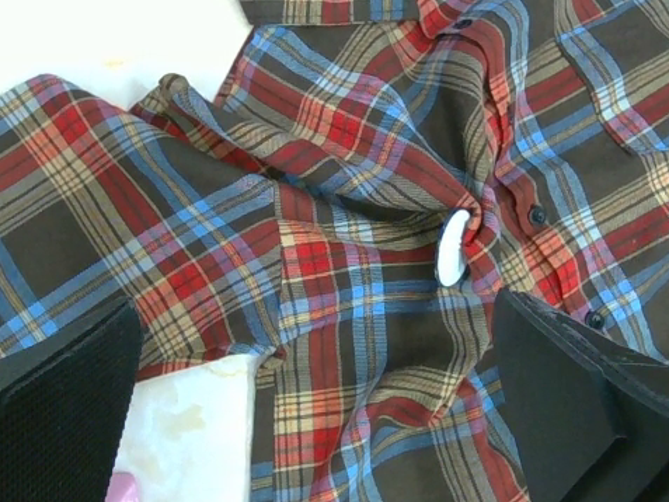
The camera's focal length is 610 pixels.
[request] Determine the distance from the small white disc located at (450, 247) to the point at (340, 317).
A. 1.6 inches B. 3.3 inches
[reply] B.
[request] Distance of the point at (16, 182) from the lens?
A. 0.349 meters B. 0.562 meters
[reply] A.
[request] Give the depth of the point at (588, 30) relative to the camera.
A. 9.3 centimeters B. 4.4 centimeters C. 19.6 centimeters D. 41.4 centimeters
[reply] D.
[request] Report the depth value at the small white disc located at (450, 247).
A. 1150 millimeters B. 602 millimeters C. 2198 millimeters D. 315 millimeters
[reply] D.
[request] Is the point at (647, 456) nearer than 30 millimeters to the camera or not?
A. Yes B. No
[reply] B.
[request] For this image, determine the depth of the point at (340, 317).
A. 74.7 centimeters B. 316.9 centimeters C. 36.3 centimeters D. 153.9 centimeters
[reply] C.
